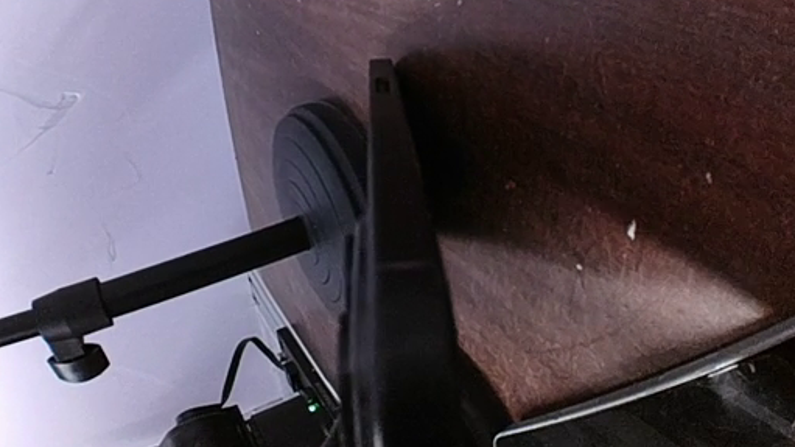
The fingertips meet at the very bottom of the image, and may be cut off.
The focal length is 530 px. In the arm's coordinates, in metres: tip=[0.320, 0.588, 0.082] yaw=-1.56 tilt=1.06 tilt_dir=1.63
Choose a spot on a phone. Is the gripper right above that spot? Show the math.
Phone: pixel (759, 432)
Going straight down, the gripper lands at: (606, 316)
Offset right in the image ~ 0.048 m
Offset up in the image ~ 0.005 m, ignoring height (the point only appears below the landing spot because of the viewpoint)
Image right, in the arm's axes = (cos(yaw), sin(yaw)) = (cos(-1.56), sin(-1.56)) = (0.011, -1.000)
Image up, in the arm's axes = (-sin(yaw), cos(yaw)) = (1.000, 0.011)
Move = offset right * image right + offset up * image up = 0.048 * (0.011, -1.000) + 0.005 * (1.000, 0.011) = (0.006, -0.048) m
Target = tip + move = (0.320, 0.588) + (0.006, -0.048) = (0.326, 0.540) m
Distance to move = sqrt(0.006**2 + (-0.048)**2) = 0.048 m
Lined up (within 0.02 m)? 0.048 >= 0.02, so no
